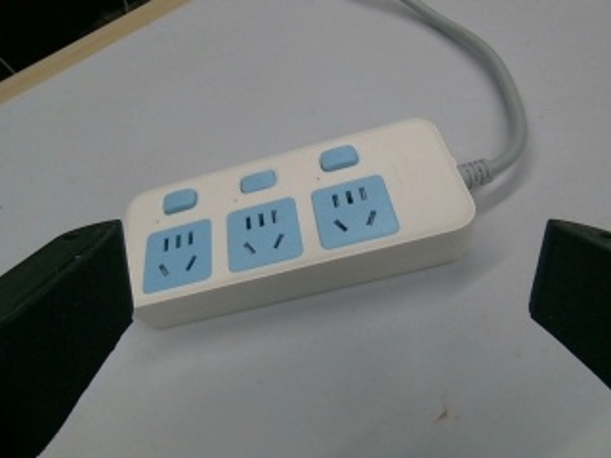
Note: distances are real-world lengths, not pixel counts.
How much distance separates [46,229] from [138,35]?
0.725 feet

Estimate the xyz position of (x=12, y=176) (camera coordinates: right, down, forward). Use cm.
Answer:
(-22.5, -4.0, 31.3)

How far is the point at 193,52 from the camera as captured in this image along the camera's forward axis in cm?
34.9

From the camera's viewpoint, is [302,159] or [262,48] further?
[262,48]

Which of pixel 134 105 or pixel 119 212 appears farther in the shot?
pixel 134 105

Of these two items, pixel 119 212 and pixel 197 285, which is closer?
pixel 197 285

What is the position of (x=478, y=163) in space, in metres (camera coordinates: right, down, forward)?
(0.082, -0.031, 0.196)

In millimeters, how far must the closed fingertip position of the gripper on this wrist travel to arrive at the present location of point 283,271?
70

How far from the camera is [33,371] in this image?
0.201 feet

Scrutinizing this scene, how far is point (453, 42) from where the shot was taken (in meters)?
0.278

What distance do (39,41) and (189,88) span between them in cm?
177.4

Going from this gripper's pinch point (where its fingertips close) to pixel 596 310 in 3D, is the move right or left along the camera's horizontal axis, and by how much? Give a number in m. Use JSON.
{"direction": "right", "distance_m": 0.047}

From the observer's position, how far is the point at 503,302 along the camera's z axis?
17.9 centimetres

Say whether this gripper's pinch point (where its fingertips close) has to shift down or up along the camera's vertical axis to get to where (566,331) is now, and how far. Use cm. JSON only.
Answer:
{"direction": "down", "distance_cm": 1.9}

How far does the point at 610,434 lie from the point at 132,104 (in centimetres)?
35.0

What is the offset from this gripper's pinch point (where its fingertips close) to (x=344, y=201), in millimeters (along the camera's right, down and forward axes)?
(9, -15, 78)

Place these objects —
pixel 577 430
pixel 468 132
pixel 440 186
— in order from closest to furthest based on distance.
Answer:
pixel 577 430
pixel 440 186
pixel 468 132

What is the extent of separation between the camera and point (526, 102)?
0.778 ft

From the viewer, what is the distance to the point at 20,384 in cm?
5.9

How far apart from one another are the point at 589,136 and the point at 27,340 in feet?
0.828

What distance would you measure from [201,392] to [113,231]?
0.415ft

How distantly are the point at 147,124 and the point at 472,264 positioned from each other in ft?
0.807

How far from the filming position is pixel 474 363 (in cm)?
16.9

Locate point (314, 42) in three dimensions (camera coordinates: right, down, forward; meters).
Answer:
(0.006, -0.142, 0.315)

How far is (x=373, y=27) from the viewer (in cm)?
30.8

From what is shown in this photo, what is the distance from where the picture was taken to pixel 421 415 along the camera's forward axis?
0.163m

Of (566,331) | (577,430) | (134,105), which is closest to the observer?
(566,331)
